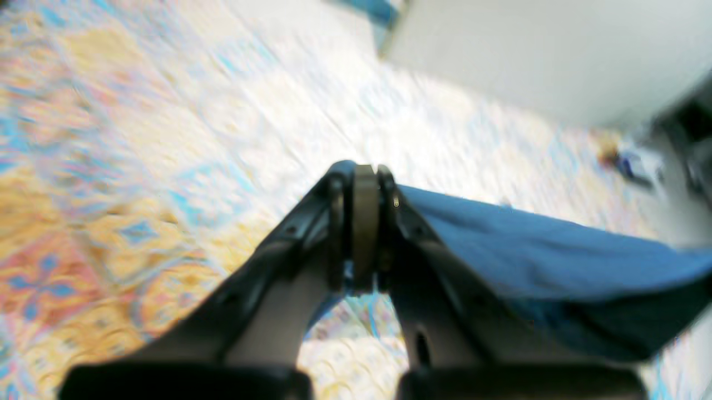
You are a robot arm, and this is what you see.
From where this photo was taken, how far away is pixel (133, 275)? About 11.8 in.
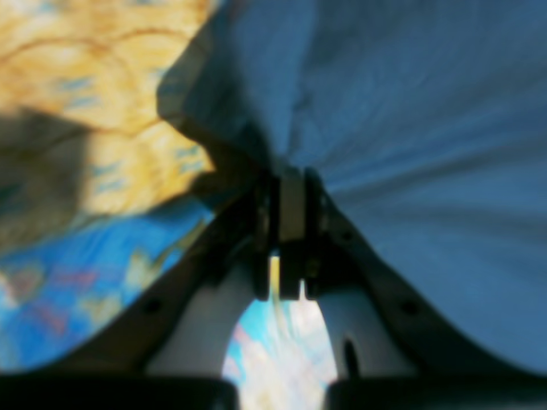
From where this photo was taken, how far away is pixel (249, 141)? About 4.9 in.
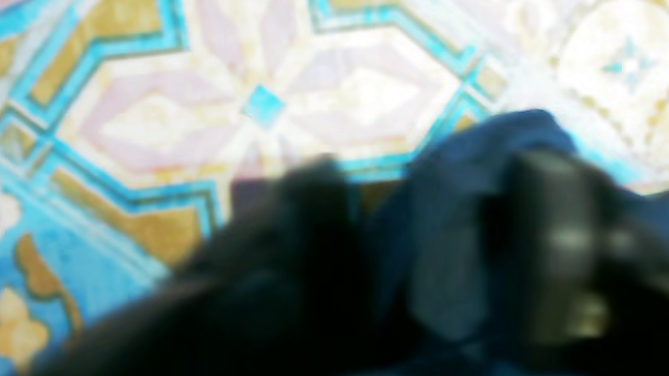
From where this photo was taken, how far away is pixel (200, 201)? About 5.0 in.
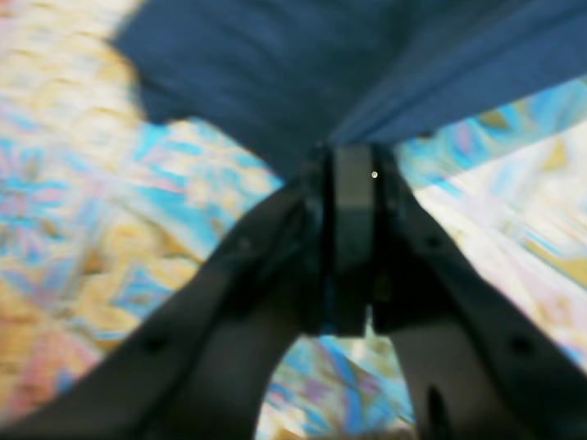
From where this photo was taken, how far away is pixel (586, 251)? About 7.4 in.
